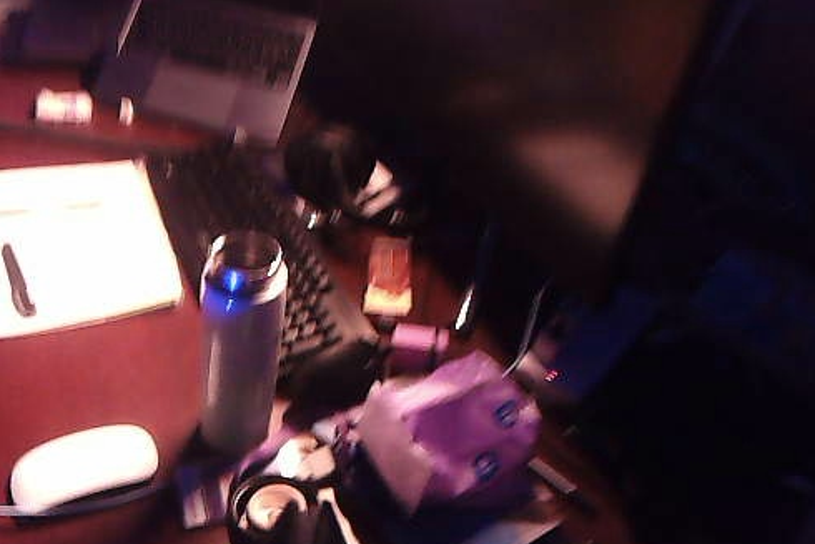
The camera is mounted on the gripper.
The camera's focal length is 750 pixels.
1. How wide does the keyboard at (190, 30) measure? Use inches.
3.5 in
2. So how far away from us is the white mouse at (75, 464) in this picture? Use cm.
63.5 cm
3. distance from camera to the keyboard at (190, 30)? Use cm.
119.8 cm
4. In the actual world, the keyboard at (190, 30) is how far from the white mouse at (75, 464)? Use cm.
75.7 cm
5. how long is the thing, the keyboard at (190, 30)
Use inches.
10.7 in
